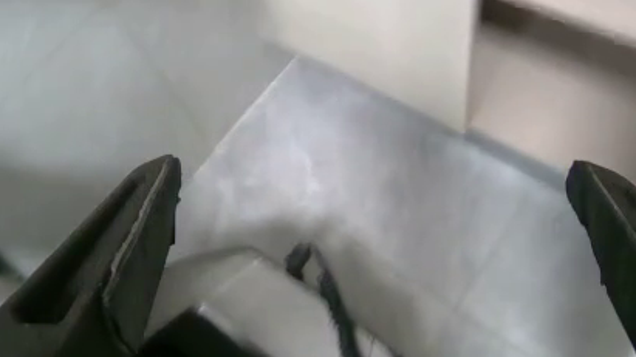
How long would a straight line from pixel (344, 91) to pixel (59, 28) be?
[1] 0.52 meters [2] 0.35 meters
1

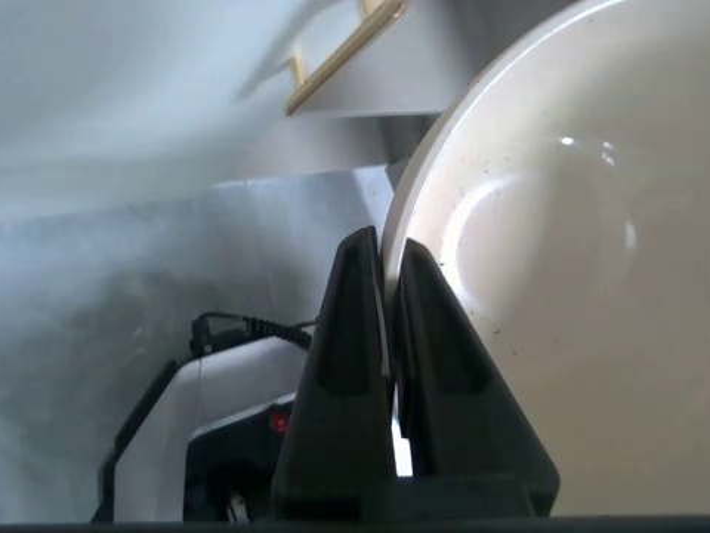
How long would a straight line from pixel (247, 464) to pixel (426, 98) be?
[1] 0.55 meters [2] 0.32 meters
1

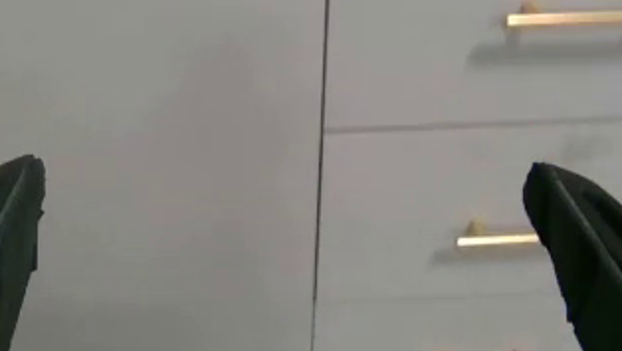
How long would a straight line from pixel (579, 2) to pixel (129, 48) be?
[1] 0.34 meters [2] 0.21 meters [3] 0.13 meters
1

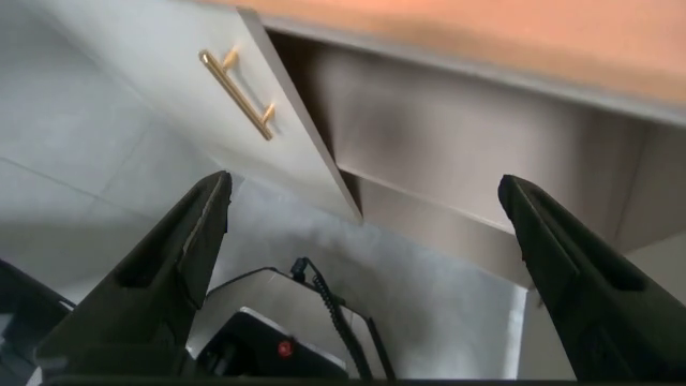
How long would a straight line from pixel (560, 192) to pixel (590, 125) be?
[1] 0.25 meters [2] 0.52 meters [3] 0.06 meters [4] 0.12 meters
4

